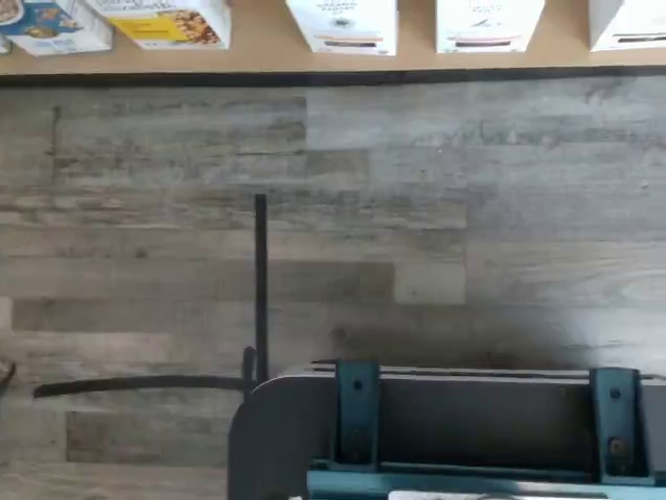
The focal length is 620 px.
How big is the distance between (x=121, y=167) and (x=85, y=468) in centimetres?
48.1

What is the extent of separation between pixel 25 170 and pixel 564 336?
89.1cm

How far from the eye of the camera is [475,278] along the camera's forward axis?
0.930 metres

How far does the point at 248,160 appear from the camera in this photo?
38.82 inches

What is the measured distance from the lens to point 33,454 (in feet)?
3.326

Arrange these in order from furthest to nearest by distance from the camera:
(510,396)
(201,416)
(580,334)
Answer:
(201,416) > (580,334) > (510,396)

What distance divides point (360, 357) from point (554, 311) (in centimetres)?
29.1

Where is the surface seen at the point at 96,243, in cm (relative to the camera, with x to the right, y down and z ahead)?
(-39.7, -3.0, 101.9)

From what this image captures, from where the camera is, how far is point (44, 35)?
0.890 meters

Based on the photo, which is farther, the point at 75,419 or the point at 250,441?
the point at 75,419

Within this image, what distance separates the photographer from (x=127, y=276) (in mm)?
1009

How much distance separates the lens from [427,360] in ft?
3.072

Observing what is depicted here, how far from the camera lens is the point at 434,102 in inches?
37.37

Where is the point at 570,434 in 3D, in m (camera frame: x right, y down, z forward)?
(0.202, 0.153, 0.559)

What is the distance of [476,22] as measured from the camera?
29.77 inches

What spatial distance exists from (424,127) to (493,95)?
0.112m

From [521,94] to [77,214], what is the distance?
0.722 m

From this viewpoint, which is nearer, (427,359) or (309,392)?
(309,392)

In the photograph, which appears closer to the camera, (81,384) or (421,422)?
(421,422)

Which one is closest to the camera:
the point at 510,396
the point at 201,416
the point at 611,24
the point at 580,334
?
the point at 510,396

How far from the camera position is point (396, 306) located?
0.946 meters

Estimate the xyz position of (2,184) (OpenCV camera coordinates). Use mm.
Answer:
(-563, -127, 1048)

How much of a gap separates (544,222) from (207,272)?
51.8 cm
